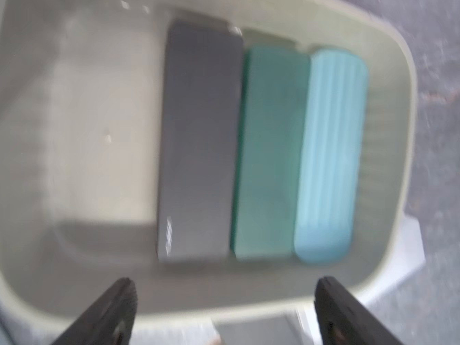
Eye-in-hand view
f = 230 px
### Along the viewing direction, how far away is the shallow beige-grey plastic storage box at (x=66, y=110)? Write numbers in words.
eight inches

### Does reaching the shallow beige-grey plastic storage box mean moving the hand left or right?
left

